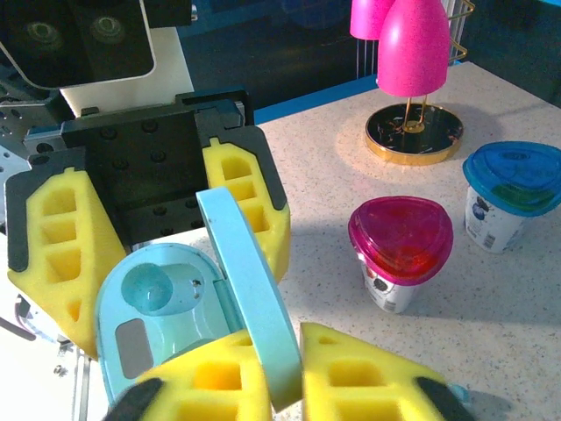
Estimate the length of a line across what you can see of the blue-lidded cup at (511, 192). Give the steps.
True size ~ 11.6 cm
Opposite edges: (511, 141), (511, 245)
Size in the image = 245 - 141 = 104 px
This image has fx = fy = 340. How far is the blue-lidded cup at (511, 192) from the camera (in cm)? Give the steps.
Distance from the camera = focal length * true size / size in the image = 340 * 11.6 / 104 = 37.9 cm
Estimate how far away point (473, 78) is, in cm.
68.6
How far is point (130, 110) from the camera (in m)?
0.152
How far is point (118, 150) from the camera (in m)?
0.145
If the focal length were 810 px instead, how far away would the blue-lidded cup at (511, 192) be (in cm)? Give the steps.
Distance from the camera = focal length * true size / size in the image = 810 * 11.6 / 104 = 90.3 cm
